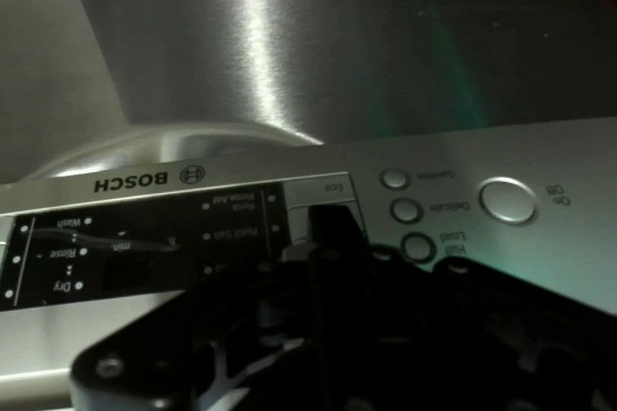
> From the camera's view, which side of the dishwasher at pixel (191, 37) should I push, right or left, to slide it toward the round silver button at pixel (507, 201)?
left
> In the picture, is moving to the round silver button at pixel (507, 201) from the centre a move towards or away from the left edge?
away from
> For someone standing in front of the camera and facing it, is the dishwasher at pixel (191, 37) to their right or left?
right
